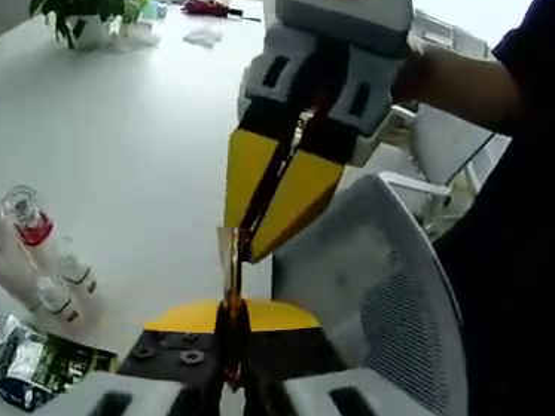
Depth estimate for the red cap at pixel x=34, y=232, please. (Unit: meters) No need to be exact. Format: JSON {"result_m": 0.24}
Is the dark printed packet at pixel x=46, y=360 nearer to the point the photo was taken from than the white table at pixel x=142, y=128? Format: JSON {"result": true}
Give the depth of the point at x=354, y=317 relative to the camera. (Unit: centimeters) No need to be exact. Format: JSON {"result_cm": 35}
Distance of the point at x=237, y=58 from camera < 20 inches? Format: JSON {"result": false}
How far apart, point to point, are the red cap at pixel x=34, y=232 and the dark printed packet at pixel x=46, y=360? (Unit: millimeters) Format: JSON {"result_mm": 164}
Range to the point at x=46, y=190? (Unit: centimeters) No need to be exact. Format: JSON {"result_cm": 42}
